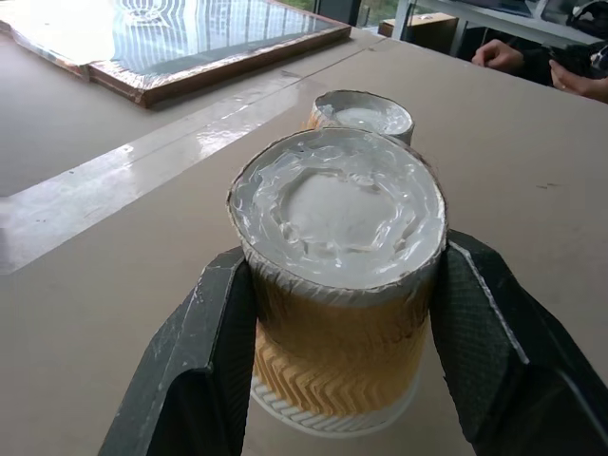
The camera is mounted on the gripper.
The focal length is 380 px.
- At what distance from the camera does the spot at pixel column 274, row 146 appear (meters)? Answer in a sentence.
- Seen from the camera, the spot at pixel column 274, row 146 lies at a depth of 0.110 meters.
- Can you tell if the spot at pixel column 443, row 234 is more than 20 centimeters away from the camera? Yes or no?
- no
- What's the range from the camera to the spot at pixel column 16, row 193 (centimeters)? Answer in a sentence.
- The estimated depth of the spot at pixel column 16, row 193 from the camera is 23.7 centimeters.
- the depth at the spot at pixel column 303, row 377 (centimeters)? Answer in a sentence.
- The spot at pixel column 303, row 377 appears at a camera distance of 9.6 centimeters.
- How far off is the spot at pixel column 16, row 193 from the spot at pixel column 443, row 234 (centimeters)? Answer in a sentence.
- A string stretched from the spot at pixel column 443, row 234 to the spot at pixel column 16, row 193 would measure 26.6 centimeters.
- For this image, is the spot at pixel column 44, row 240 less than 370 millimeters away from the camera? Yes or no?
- yes
